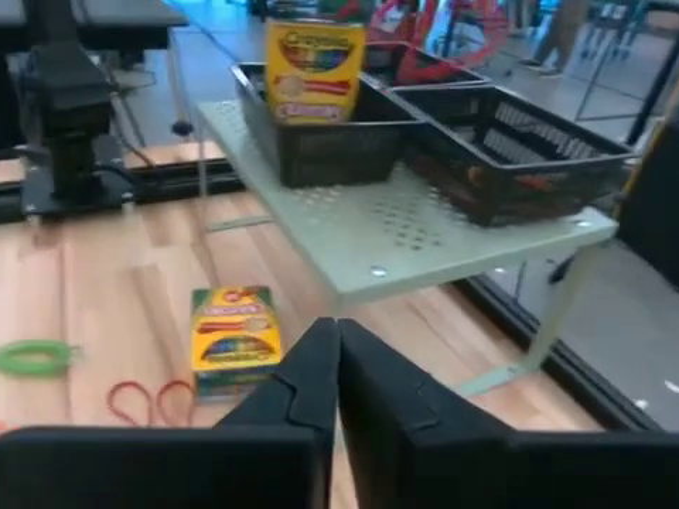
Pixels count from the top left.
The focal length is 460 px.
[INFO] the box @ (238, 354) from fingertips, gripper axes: left by 6.0 cm / down by 14.7 cm / forward by 22.3 cm
